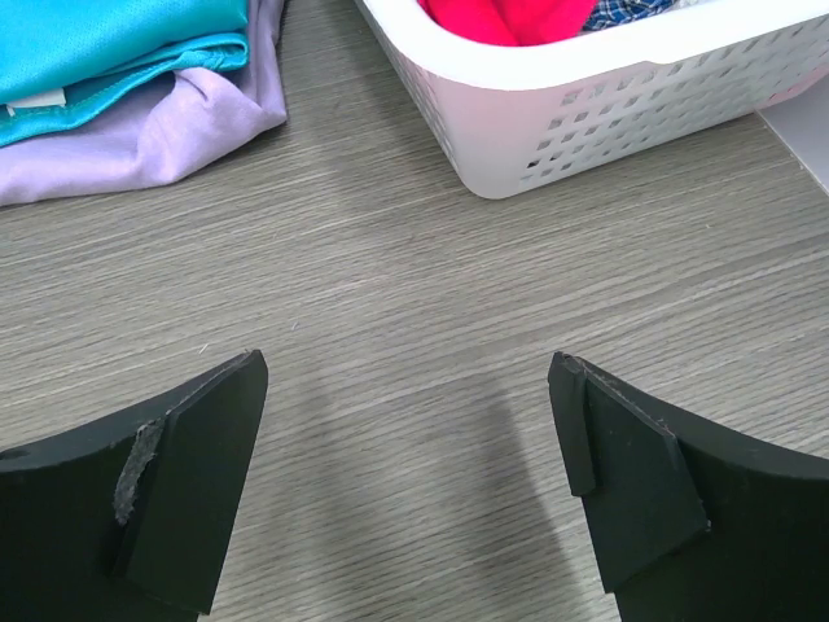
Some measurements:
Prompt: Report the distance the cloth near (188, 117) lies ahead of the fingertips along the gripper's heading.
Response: In the pointing direction, the distance still to close between the jaws and the cloth near (188, 117) is 13.6 centimetres.

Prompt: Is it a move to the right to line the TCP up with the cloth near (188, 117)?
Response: No

